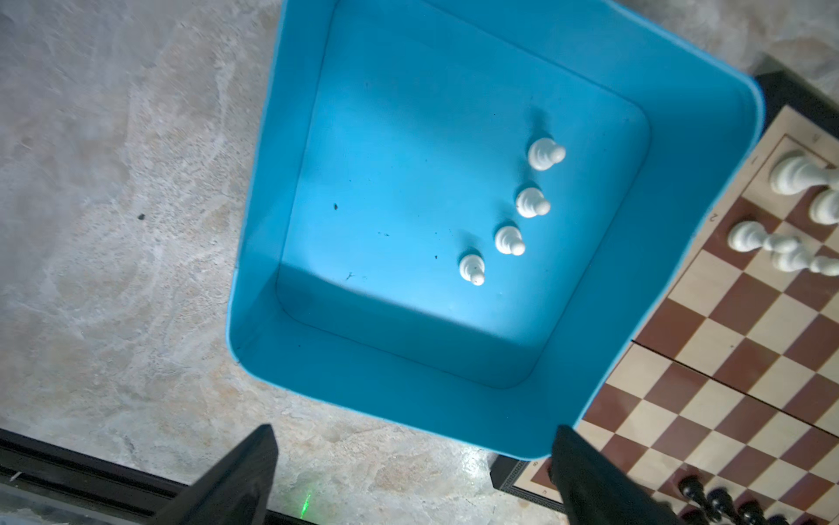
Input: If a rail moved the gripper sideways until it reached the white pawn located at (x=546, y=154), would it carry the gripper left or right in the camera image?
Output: right
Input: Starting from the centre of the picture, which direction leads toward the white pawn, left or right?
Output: right
